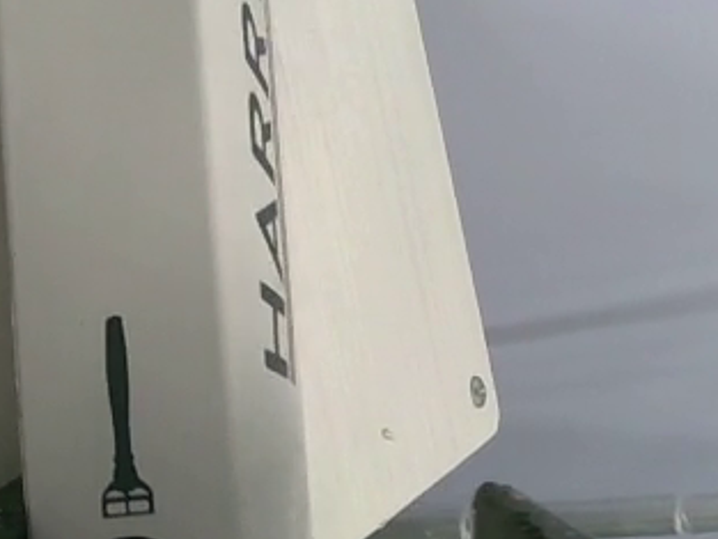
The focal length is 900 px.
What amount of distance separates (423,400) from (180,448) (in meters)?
0.179

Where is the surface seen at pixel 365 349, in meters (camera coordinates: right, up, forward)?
(0.002, -0.024, 0.261)

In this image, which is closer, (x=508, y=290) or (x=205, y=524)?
(x=205, y=524)

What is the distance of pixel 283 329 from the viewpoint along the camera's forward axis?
0.455ft

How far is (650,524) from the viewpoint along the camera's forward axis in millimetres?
477

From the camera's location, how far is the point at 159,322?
0.397 ft

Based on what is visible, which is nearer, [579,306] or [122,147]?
[122,147]

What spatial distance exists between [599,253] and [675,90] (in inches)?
4.75

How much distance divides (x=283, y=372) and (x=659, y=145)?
13.63 inches

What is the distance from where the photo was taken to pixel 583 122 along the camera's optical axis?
43.2 centimetres

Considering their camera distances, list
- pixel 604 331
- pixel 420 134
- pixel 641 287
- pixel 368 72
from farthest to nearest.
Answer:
1. pixel 604 331
2. pixel 641 287
3. pixel 420 134
4. pixel 368 72

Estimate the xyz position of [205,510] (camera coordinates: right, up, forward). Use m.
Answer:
(-0.021, -0.033, 0.117)

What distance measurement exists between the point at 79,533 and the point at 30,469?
0.44 inches

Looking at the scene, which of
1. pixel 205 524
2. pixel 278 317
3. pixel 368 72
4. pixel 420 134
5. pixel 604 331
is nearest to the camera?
pixel 205 524

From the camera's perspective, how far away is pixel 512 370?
0.630 meters

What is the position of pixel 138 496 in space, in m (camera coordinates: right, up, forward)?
(-0.030, -0.031, 0.117)

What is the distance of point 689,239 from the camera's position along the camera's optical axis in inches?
19.48

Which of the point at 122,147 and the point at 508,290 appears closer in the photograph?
the point at 122,147

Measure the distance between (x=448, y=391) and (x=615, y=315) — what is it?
0.927 ft

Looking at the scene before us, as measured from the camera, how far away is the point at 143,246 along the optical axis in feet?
0.404

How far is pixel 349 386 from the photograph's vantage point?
24.8cm

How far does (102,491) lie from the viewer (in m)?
0.117

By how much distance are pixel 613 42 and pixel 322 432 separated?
240mm
